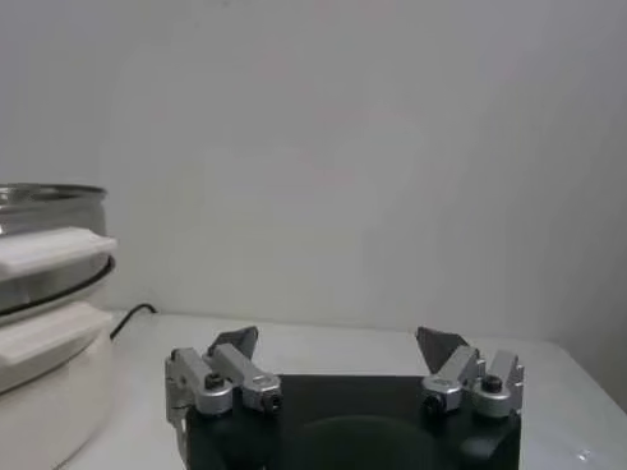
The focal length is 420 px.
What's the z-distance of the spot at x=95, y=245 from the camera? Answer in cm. 30.5 cm
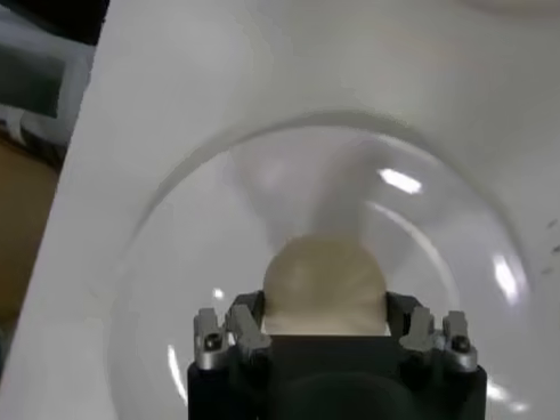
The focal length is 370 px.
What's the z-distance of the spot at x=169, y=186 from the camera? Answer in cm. 30.5 cm
